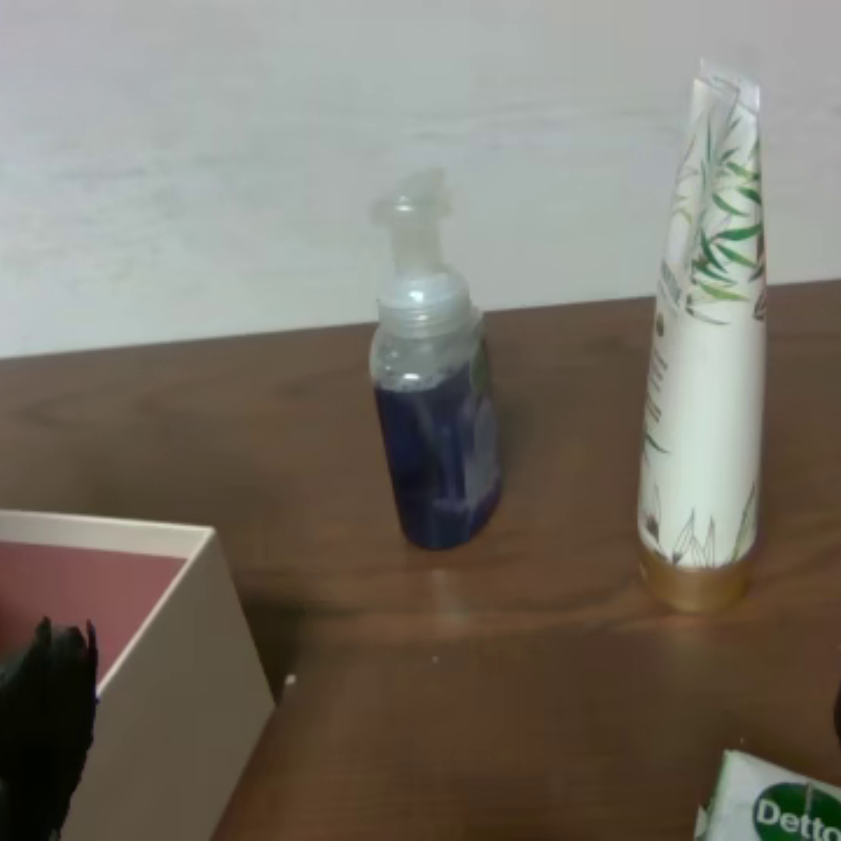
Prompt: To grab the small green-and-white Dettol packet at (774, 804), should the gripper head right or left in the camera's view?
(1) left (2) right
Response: (2)

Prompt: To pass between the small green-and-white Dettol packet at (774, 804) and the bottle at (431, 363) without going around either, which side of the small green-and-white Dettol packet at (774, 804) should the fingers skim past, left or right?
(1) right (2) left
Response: (2)

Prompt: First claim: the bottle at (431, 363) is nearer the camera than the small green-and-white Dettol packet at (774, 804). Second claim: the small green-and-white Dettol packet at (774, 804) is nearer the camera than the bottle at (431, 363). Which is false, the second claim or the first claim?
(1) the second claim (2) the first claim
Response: (2)

